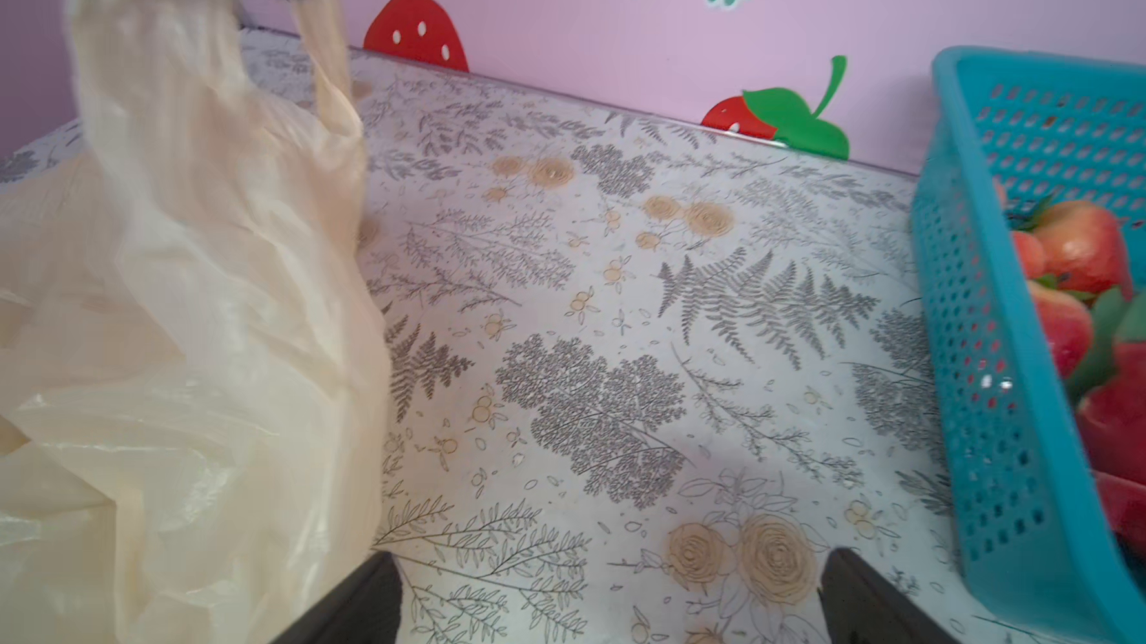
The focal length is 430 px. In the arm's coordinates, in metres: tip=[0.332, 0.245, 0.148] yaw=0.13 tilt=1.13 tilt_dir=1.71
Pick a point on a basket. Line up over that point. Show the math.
Basket: pixel (1117, 135)
Going straight down, the gripper lands at: (610, 636)
Gap right in the image ≈ 0.353 m
Gap up in the image ≈ 0.264 m
Image right, in the arm's axes = (cos(yaw), sin(yaw)) = (cos(0.13), sin(0.13)) = (0.992, 0.130)
Image up, in the arm's axes = (-sin(yaw), cos(yaw)) = (-0.130, 0.992)
Move = gap right × image right + gap up × image up = 0.353 × (0.992, 0.130) + 0.264 × (-0.130, 0.992) = (0.316, 0.308) m
Goal = tip + move = (0.332, 0.245) + (0.316, 0.308) = (0.648, 0.553) m
Distance to move = √(0.316² + 0.308²) = 0.441 m
Lined up already (within 0.02 m)? 0.441 ≥ 0.02, so no
